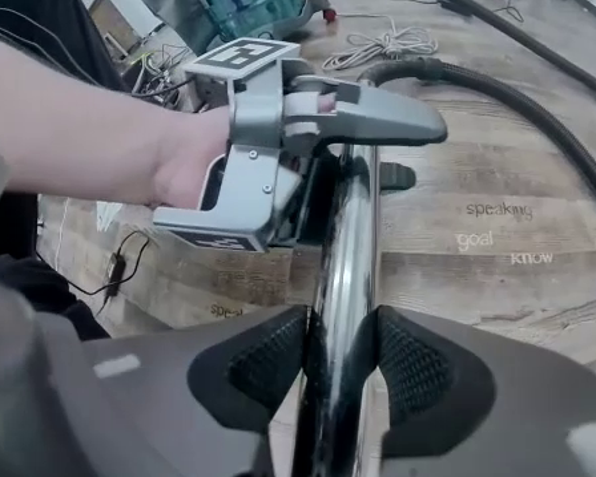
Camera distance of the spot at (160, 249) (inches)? The camera is 17.8 in from the spot at (160, 249).
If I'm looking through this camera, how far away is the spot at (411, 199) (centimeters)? Estimated at 26.5 cm.
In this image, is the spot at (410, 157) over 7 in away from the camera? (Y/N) Y
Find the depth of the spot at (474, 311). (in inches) Roughly 7.9 in.
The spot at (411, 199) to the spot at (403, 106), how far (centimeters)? It comes to 20.1 cm.
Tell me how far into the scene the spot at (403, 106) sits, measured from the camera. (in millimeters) I'd estimate 96 mm.
